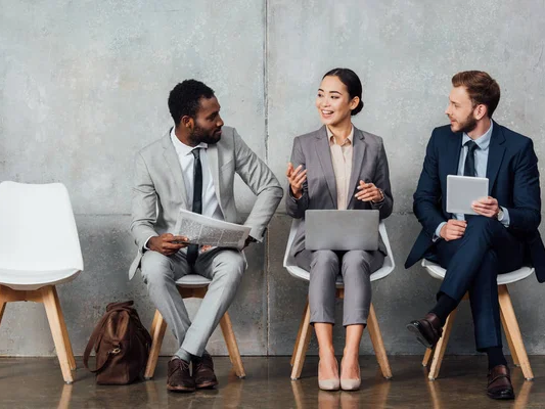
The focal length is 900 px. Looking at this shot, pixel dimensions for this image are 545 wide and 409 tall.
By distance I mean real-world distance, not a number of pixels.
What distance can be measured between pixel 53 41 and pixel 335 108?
5.81 ft

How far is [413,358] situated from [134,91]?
2.20 metres

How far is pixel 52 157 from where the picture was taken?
5.23 m

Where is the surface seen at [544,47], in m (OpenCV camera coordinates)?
(1.55, -0.90, 5.18)

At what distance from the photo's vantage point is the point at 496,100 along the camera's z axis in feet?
14.9

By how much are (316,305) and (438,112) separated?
1.60 meters

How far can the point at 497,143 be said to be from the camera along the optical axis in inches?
177

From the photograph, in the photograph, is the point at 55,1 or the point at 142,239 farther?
the point at 55,1

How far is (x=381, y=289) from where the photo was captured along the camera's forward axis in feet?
17.1

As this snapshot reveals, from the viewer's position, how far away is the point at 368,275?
427 centimetres

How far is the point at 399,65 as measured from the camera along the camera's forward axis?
518cm

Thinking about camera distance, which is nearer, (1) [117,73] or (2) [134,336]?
(2) [134,336]

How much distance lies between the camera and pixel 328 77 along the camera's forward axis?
15.1 ft

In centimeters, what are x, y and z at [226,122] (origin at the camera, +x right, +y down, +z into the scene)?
(-26, -47, 520)

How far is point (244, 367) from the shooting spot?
15.7ft

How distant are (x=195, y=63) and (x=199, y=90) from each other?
2.29 feet

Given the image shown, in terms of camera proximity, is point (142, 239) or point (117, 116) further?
point (117, 116)

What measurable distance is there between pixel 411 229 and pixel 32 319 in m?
2.26

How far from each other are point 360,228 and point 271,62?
135 centimetres

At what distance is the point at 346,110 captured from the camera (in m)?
4.60

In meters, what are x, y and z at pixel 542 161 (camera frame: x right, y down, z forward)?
(1.54, -0.25, 5.19)
